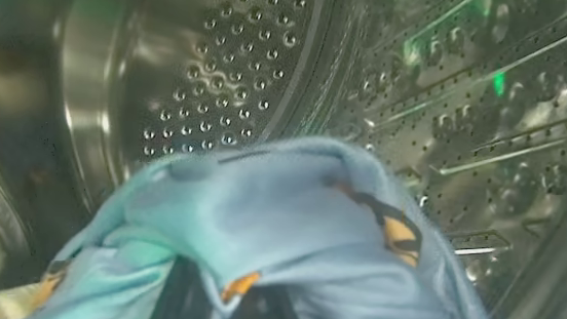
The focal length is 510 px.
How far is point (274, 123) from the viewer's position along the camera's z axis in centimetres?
35.1

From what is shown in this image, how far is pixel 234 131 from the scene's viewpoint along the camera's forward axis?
34.9cm

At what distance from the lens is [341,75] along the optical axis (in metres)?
0.33

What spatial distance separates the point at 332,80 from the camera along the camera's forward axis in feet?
1.08

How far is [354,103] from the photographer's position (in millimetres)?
318

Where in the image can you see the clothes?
(300, 231)

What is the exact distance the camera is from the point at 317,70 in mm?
335

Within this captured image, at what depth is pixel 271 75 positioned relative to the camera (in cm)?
33.8
